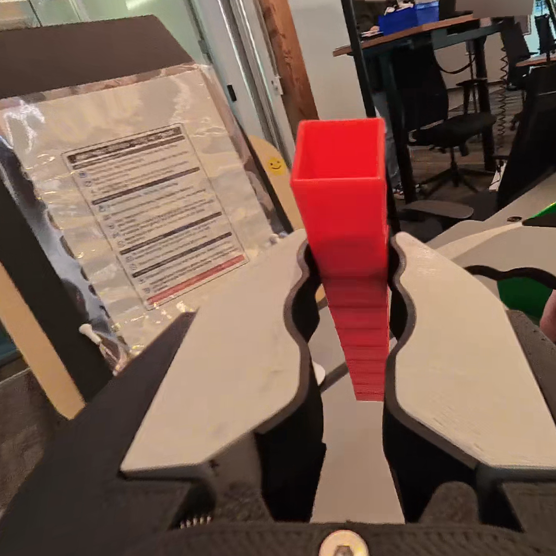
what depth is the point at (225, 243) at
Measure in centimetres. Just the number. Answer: 52.0
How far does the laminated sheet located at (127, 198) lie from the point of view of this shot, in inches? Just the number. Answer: 19.0
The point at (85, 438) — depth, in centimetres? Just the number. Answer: 7.4
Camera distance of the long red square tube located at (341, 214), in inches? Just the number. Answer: 3.9
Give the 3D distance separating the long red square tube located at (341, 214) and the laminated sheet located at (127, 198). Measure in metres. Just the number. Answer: 0.426
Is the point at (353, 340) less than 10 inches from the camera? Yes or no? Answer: Yes.
